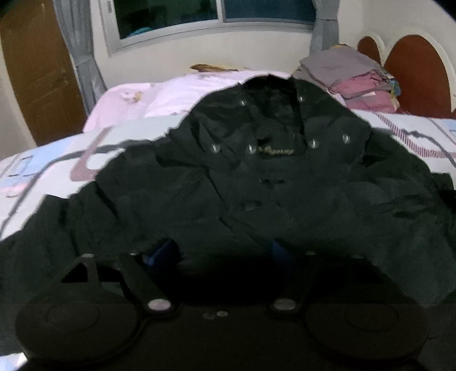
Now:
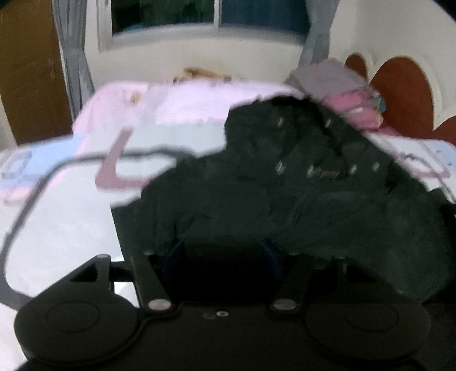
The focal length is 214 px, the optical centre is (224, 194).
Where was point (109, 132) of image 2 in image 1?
[93, 132]
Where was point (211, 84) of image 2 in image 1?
[201, 76]
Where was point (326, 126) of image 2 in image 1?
[300, 103]
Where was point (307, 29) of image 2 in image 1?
[314, 16]
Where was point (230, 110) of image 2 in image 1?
[202, 98]
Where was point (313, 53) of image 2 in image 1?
[322, 40]
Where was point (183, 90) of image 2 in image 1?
[172, 86]
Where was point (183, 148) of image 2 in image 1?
[143, 141]
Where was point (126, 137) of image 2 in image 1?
[104, 135]
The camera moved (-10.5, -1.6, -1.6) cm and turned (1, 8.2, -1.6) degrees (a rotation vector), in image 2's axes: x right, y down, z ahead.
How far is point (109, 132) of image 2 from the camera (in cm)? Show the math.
Same point in image 1: (93, 132)
Lens distortion: too large to triangulate
Depth: about 34.7 cm
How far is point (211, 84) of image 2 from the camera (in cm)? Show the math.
Same point in image 1: (201, 76)
Lens distortion: too large to triangulate
Depth: about 57.4 cm
